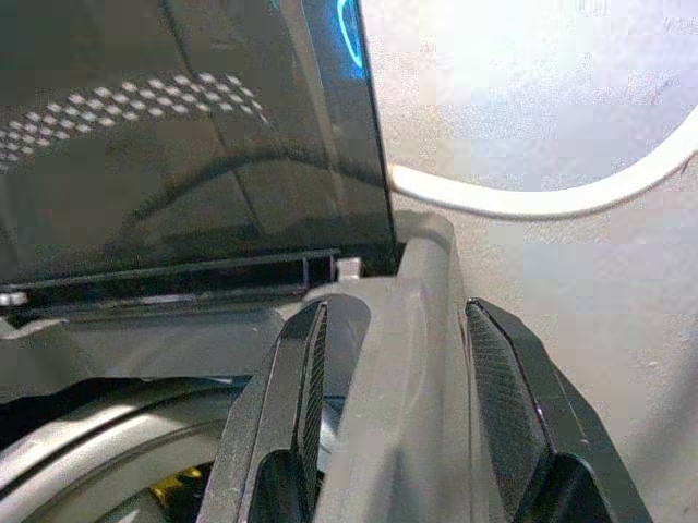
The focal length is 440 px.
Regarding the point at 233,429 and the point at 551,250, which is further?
the point at 551,250

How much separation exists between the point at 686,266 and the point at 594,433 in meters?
0.456

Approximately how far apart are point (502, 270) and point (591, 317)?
0.109 meters

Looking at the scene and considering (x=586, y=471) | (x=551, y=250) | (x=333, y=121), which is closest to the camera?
(x=586, y=471)

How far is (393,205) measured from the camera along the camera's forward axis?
30.6 centimetres

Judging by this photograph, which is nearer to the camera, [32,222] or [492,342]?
[492,342]

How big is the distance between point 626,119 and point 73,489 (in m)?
0.624

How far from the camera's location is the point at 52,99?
320 mm

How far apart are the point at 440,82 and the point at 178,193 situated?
0.253m

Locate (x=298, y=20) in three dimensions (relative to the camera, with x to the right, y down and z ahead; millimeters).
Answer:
(-29, -136, 252)

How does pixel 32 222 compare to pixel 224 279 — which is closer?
pixel 224 279

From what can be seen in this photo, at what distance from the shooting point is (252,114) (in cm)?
28.8

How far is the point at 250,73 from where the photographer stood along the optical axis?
0.902 ft

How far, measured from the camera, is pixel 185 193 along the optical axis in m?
0.334

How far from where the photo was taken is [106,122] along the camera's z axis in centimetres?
32.1

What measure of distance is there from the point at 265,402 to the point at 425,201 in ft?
0.713

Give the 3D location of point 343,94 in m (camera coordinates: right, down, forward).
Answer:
(-0.004, -0.097, 0.263)

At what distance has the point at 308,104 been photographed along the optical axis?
0.272 m

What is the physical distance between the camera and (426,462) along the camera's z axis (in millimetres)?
158

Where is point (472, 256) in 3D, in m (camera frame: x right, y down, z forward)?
(0.131, 0.000, 0.466)

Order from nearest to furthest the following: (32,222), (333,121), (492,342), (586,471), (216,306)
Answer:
(586,471) < (492,342) < (333,121) < (216,306) < (32,222)

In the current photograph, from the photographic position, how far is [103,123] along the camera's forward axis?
322 millimetres

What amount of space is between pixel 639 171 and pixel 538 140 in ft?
0.551
